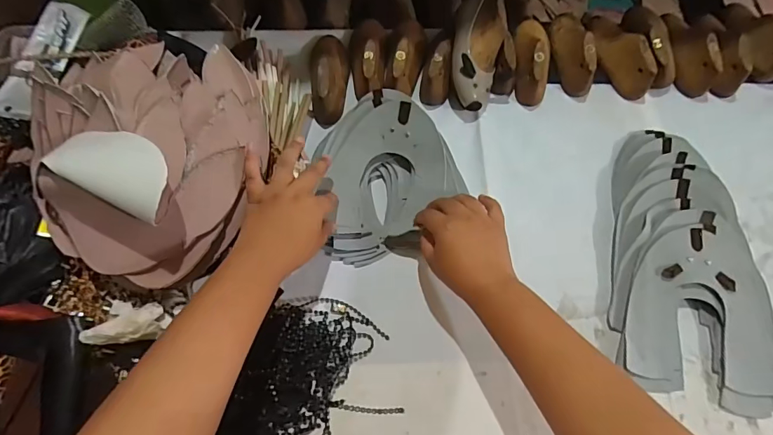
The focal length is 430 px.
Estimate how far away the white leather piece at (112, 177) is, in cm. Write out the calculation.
Endpoints: (40, 159), (155, 222)
Real span ≈ 10.9 cm
Span in pixels = √((155 - 40)² + (222 - 159)²) = 131 px
Depth = focal length · real span / span in pixels = 430 · 10.9 / 131 = 35.8 cm
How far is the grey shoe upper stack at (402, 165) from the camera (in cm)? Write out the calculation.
Endpoints: (323, 249), (444, 139)
Real span ≈ 18.8 cm
Span in pixels = √((444 - 323)² + (249 - 139)²) = 164 px
Depth = focal length · real span / span in pixels = 430 · 18.8 / 164 = 49.3 cm
